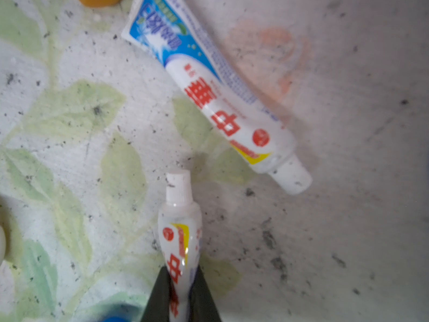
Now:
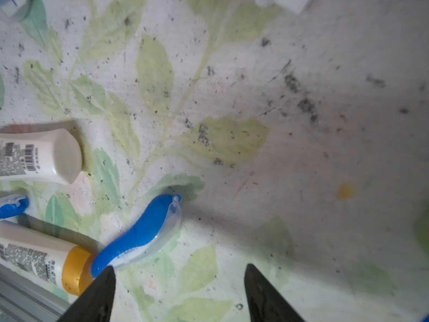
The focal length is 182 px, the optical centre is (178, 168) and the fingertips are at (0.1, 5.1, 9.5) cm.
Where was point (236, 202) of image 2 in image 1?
out of view
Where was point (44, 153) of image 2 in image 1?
out of view
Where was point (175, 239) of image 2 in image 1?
out of view
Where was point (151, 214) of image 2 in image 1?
out of view
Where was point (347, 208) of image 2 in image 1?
out of view
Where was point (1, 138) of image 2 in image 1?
out of view
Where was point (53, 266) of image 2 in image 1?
out of view
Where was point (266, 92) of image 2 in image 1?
[243, 240]
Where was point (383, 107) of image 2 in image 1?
[342, 286]
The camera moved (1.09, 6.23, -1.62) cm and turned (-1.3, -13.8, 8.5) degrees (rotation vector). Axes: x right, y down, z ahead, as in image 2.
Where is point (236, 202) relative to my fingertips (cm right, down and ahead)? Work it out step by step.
In image 1: out of view, so can't triangulate
Depth ≈ 11.4 cm
Right of the camera = (x - centre x) * depth / focal length = (236 - 178) * 11.4 / 182 = 3.6 cm
Down from the camera = (y - centre y) * depth / focal length = (202 - 168) * 11.4 / 182 = 2.1 cm
Offset = (right, down, depth) - fingertips = (3.6, 2.1, 11.4) - (0.1, 5.1, 9.5) = (3.5, -3.0, 1.9) cm
Between the fingers? no
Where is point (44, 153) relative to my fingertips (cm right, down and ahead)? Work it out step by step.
In image 1: out of view, so can't triangulate
Depth ≈ 12.8 cm
Right of the camera = (x - centre x) * depth / focal length = (44 - 178) * 12.8 / 182 = -9.4 cm
Down from the camera = (y - centre y) * depth / focal length = (153 - 168) * 12.8 / 182 = -1.1 cm
Offset = (right, down, depth) - fingertips = (-9.4, -1.1, 12.8) - (0.1, 5.1, 9.5) = (-9.5, -6.2, 3.3) cm
Between the fingers? no
